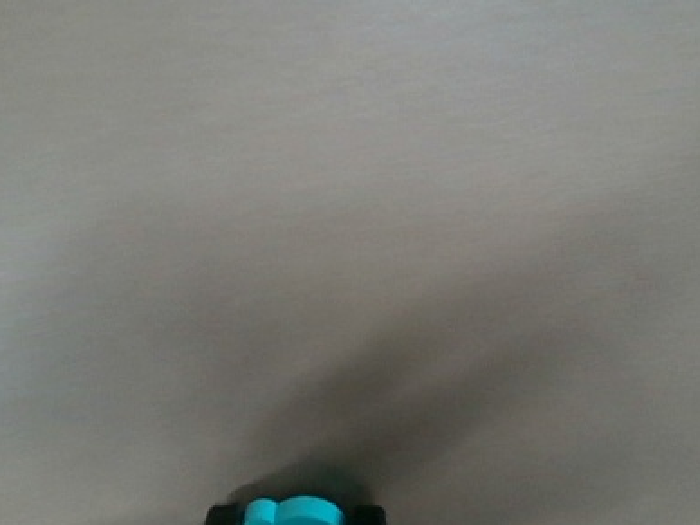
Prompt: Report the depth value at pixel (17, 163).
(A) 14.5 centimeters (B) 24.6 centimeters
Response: (A) 14.5 centimeters

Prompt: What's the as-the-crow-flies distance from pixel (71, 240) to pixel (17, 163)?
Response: 1.9 centimeters.

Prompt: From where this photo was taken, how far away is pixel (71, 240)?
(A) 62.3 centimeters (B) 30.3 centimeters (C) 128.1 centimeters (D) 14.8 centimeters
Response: (D) 14.8 centimeters

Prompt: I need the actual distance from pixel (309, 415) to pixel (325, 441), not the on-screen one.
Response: 0.7 centimeters.

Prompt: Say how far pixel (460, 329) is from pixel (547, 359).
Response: 2.0 centimeters.

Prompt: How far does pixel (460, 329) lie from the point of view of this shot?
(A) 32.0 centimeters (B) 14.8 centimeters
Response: (B) 14.8 centimeters

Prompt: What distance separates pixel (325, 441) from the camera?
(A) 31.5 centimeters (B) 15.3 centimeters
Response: (B) 15.3 centimeters

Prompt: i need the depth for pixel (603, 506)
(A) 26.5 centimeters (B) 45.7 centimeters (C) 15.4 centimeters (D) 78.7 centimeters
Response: (C) 15.4 centimeters

